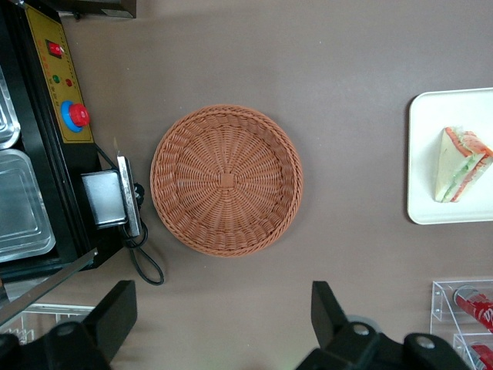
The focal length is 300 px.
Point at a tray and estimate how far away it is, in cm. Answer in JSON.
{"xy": [466, 108], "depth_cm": 58.3}
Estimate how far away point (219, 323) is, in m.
0.681
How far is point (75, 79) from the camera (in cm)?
57.6
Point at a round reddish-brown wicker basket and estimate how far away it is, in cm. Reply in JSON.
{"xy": [226, 175], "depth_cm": 60.5}
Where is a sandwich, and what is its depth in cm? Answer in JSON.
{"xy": [464, 159], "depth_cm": 51.0}
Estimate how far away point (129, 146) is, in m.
0.620
